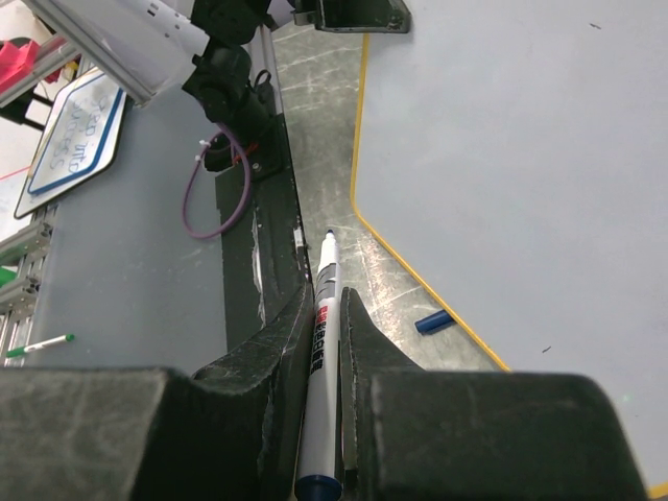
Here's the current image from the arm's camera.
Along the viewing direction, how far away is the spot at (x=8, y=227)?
roughly 84.6 cm
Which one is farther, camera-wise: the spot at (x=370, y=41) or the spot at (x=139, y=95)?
the spot at (x=139, y=95)
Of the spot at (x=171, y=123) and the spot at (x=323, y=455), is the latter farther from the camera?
no
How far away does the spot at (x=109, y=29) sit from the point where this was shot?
roughly 47.1 cm
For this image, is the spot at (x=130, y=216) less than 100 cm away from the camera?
yes
